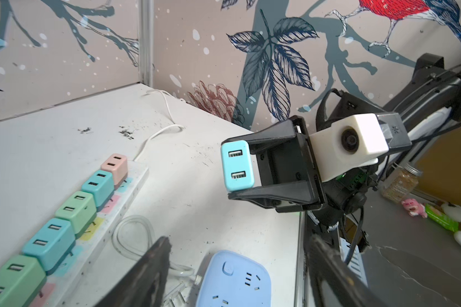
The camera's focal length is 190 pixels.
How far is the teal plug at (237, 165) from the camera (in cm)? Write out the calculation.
True size ≈ 2.5 cm
Edges: (223, 168), (252, 164)
Apparent size = √((252 − 223)² + (168 − 164)²) = 29 px
Distance from the camera = focal length × true size ÷ apparent size = 190 × 2.5 ÷ 29 = 16.4 cm
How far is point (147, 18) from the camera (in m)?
0.70
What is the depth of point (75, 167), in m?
0.38
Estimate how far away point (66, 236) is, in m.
0.22
